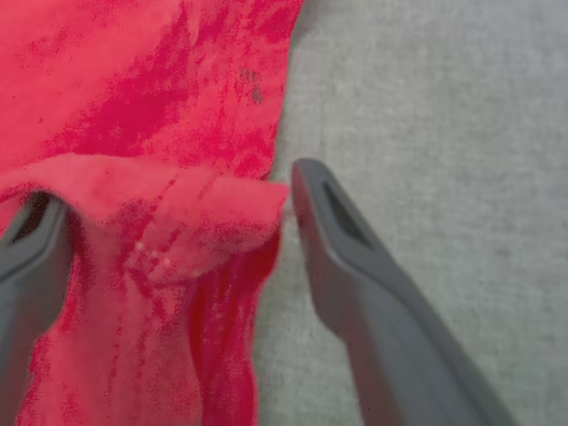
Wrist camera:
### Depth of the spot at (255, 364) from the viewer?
132 mm

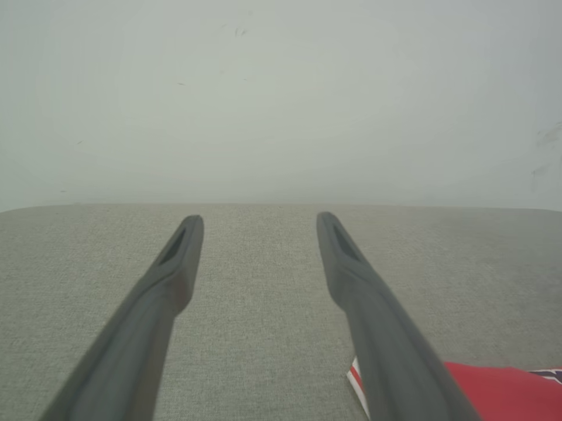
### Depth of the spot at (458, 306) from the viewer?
302 mm

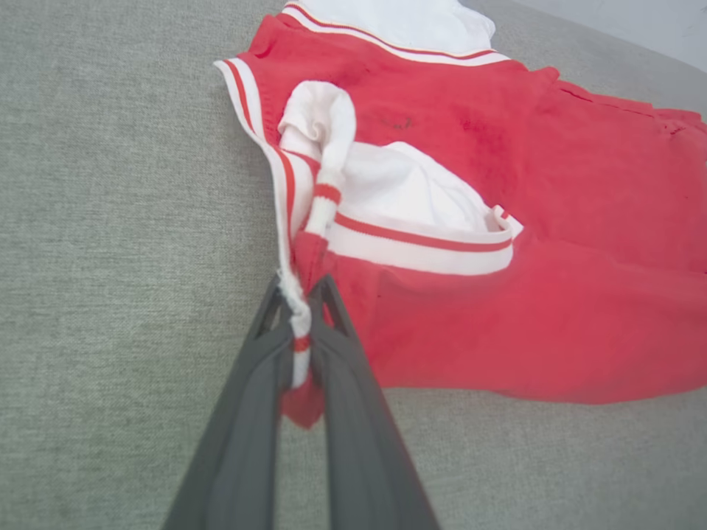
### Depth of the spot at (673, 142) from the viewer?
317 mm

